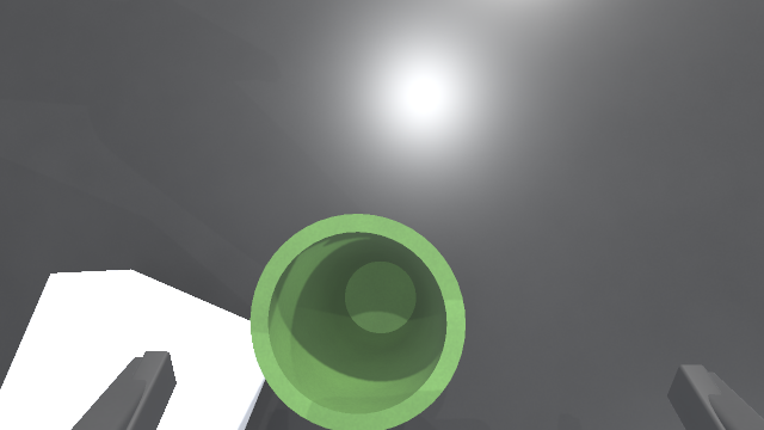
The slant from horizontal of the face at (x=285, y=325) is 86 deg.
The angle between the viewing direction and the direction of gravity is 6 deg.
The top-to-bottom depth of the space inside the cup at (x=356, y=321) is 0.083 m.
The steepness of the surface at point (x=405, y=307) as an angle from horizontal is 1 deg.
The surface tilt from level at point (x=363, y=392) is 86 deg.
